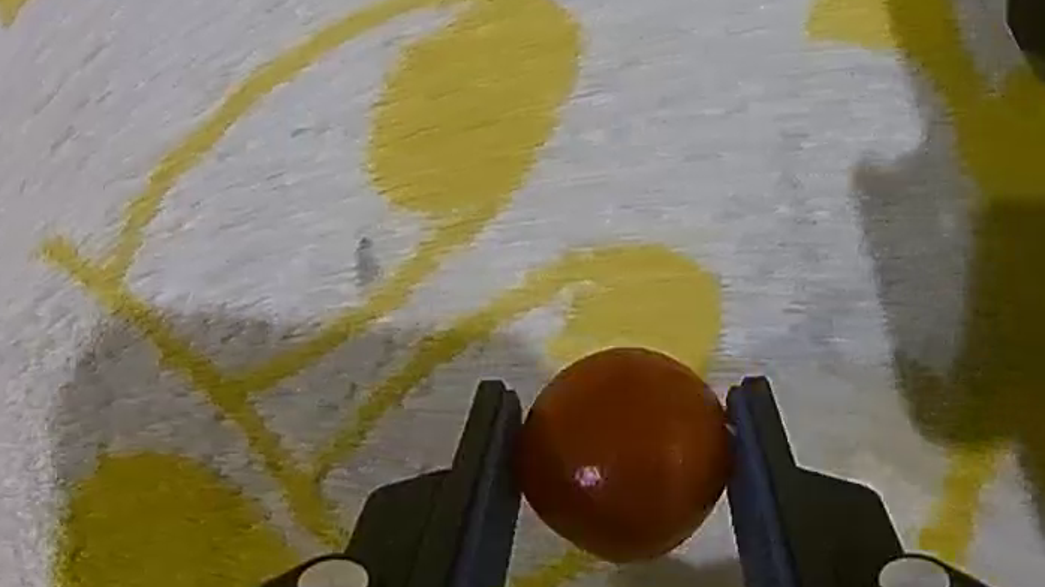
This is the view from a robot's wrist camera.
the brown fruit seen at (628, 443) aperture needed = 2.6 centimetres
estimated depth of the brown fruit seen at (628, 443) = 10.6 centimetres
